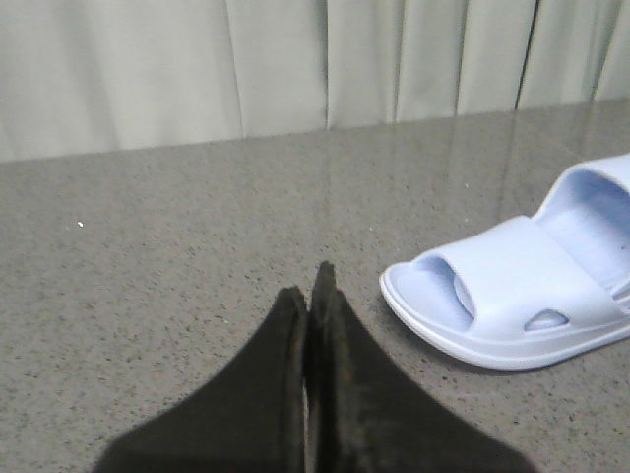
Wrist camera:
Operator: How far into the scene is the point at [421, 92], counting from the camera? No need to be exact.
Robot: It's about 69 cm away.
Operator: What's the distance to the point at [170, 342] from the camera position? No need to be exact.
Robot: Close to 35 cm.
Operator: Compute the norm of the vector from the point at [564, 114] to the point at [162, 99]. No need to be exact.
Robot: approx 57 cm
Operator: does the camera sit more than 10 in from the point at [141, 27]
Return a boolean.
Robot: True
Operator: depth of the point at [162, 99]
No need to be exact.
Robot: Around 62 cm.
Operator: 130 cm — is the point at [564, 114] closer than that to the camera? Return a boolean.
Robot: True
